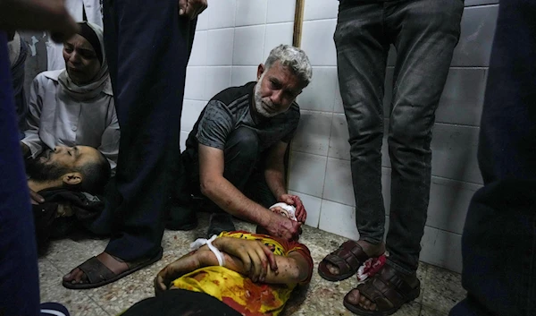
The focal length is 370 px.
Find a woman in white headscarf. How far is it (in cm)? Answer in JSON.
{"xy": [74, 101], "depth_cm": 148.4}
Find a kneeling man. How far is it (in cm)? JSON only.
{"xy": [246, 150], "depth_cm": 134.2}
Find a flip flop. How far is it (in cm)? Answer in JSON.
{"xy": [105, 274], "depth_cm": 102.0}
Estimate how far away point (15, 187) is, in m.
0.528
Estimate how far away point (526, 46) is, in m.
0.612
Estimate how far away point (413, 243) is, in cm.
99.8
